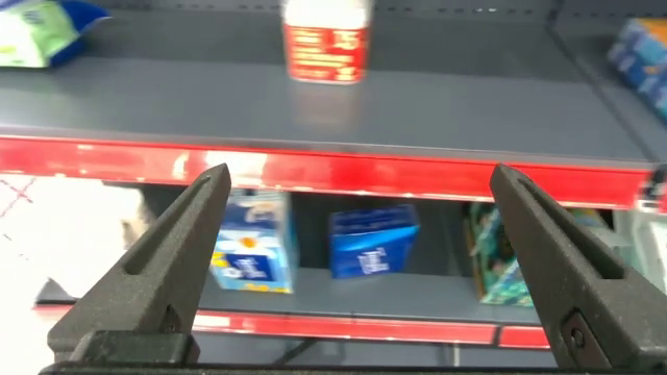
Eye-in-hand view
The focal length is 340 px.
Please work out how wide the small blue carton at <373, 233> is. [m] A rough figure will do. ~0.15 metres
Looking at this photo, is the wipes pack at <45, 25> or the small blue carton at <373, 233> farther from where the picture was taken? the small blue carton
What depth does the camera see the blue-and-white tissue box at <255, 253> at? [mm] ~569 millimetres
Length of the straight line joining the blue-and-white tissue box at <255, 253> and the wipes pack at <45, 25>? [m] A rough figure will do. ~0.40 metres
